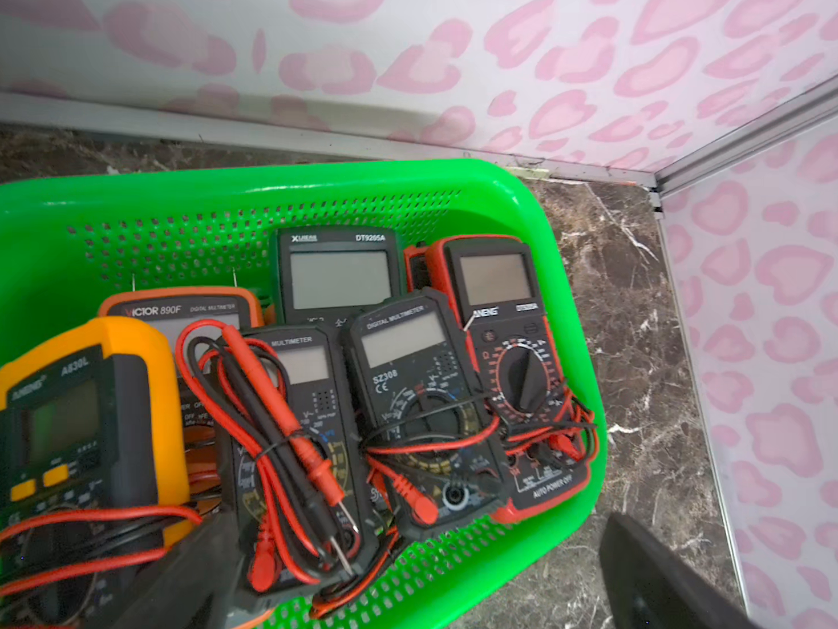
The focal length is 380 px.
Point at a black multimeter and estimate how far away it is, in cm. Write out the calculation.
Location: (338, 265)
Endpoints: (274, 276), (403, 281)
Span in pixels = √((403 - 274)² + (281 - 276)²) = 129 px
Real span ≈ 8.0 cm
Depth = focal length · real span / span in pixels = 380 · 8.0 / 129 = 23.6 cm
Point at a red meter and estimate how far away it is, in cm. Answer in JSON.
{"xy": [475, 267], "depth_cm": 27.5}
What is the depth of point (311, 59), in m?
0.268
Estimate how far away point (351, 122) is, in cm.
33.7
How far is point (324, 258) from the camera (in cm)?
24.3
